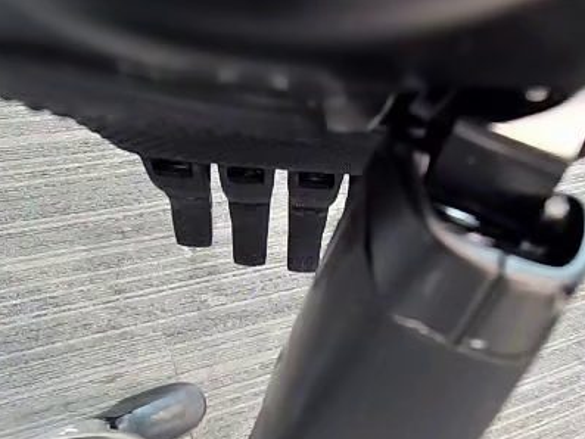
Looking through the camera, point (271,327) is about 63.2 cm away.
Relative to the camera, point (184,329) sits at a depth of 61.2 cm.
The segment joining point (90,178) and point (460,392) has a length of 67.3 cm.
